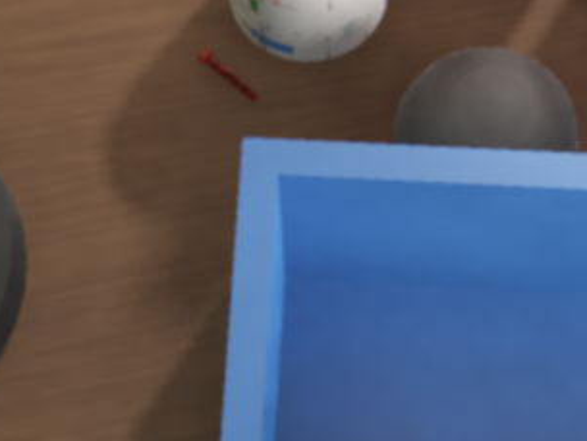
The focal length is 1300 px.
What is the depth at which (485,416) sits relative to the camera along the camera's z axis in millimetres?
476

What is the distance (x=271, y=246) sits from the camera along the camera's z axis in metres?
0.374

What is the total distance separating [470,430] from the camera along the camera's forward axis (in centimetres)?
47.4

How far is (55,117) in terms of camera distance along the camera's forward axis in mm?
517

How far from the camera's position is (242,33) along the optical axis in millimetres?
527
